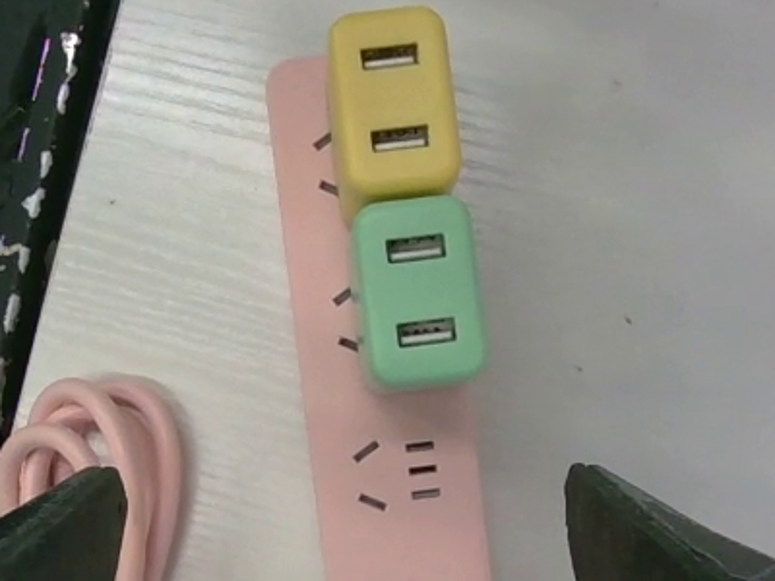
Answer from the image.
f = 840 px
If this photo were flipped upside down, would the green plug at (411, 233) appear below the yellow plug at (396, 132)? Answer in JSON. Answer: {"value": "no"}
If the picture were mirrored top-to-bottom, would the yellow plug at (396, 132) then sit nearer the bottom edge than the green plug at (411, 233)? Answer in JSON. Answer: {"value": "yes"}
